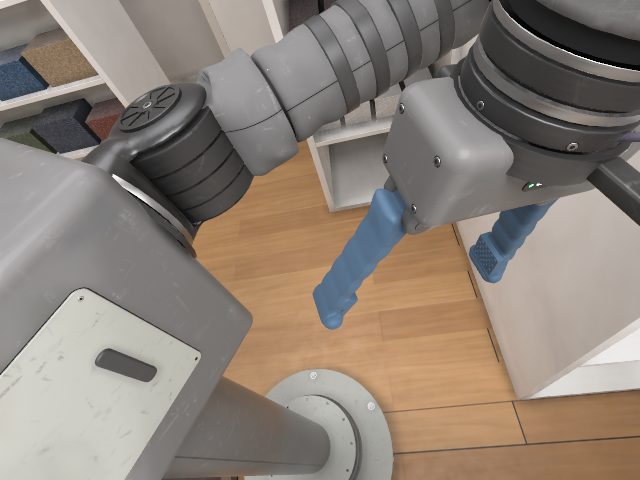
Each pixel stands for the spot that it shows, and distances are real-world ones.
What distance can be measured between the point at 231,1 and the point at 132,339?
2.085 meters

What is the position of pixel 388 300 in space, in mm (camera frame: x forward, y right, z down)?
(1494, 299, 264)

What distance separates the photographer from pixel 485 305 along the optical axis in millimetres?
1383

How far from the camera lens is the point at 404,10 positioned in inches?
11.62

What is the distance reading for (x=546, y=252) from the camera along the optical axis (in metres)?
0.815

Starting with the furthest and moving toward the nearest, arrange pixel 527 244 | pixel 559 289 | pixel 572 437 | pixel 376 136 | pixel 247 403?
pixel 376 136, pixel 572 437, pixel 527 244, pixel 559 289, pixel 247 403

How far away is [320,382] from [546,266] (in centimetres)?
88.4

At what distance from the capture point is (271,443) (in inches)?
25.64

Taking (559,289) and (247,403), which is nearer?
(247,403)

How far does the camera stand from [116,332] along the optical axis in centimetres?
25.2

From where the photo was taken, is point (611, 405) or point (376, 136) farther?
point (376, 136)

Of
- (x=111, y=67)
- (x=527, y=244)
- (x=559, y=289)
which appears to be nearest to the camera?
(x=559, y=289)

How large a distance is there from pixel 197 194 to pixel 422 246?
4.659 feet

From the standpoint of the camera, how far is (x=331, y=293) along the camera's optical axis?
22.8 cm

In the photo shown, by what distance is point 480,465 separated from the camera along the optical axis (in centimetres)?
111.5

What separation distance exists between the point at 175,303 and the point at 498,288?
117.3 centimetres

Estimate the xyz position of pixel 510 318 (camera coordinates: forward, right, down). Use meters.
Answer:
(1.127, 0.628, 0.259)

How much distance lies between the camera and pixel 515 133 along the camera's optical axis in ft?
0.378

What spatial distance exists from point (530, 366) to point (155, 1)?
3.086 metres

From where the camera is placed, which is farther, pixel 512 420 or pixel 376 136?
pixel 376 136

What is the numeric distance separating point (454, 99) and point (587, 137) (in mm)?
44

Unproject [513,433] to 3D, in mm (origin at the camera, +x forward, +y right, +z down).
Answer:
(1142, 646, 646)

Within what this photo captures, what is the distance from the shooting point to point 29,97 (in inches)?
61.54
